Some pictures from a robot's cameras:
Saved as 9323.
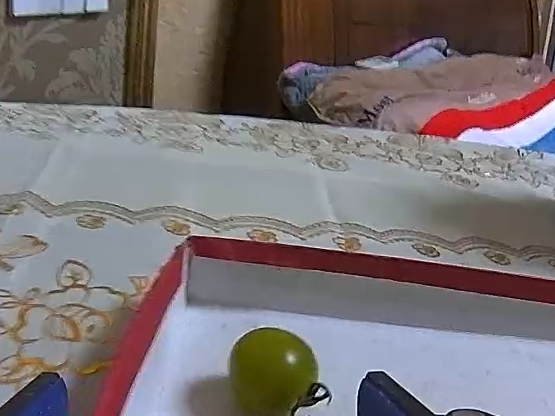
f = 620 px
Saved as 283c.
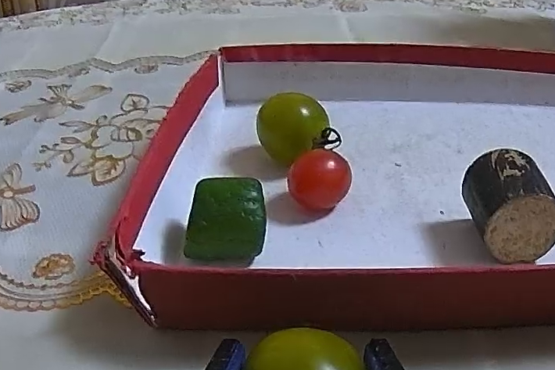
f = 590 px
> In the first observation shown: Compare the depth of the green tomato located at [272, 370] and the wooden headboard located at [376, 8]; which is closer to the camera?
the green tomato
